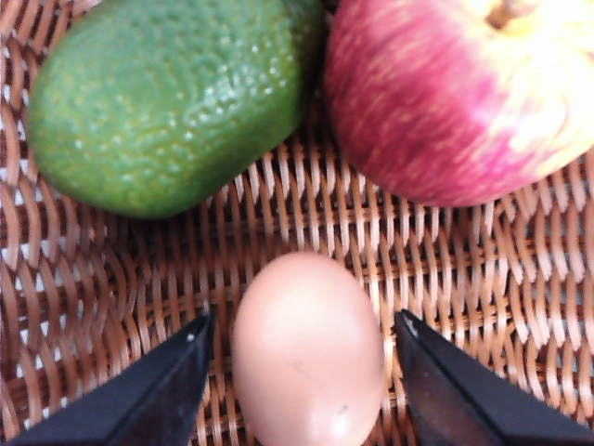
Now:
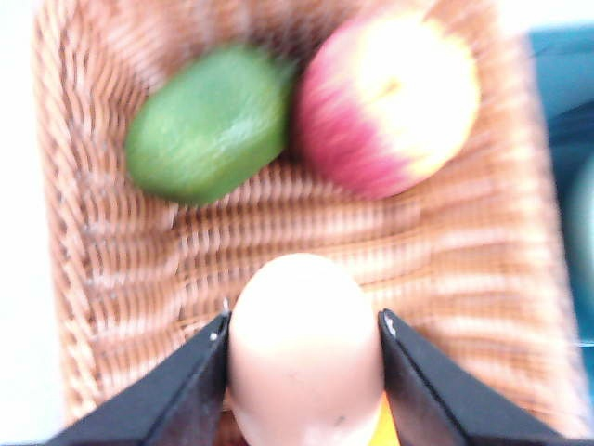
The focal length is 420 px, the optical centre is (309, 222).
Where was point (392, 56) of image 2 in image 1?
out of view
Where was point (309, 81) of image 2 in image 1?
[351, 8]
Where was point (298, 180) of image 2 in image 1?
[316, 171]
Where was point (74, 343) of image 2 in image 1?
out of view
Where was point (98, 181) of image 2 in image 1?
out of view
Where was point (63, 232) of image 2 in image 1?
out of view
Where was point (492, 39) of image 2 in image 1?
out of view
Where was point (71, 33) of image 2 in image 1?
out of view
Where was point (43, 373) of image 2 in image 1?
out of view
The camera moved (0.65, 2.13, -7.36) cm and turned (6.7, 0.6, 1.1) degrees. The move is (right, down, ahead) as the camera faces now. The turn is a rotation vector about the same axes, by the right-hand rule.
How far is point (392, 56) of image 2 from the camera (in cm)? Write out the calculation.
In image 1: out of view, so can't triangulate
Estimated depth ~ 16.3 cm
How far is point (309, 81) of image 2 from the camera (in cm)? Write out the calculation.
In image 1: (351, 8)
Lens distortion: small
Corrected for the turn = (351, 8) rotated by (-6.7, -0.6, -1.1) degrees = (341, 66)
Disparity in x = 341 - 309 = 32 px
Pixels from centre = 341 - 309 = 32 px
Depth = (focal length * move right - pixels from centre * move ahead) / disparity = (420 * 0.65 - 32 * (-7.36)) / 32 = (273 - (-235.52)) / 32 = 508.52 / 32 = 15.9 cm
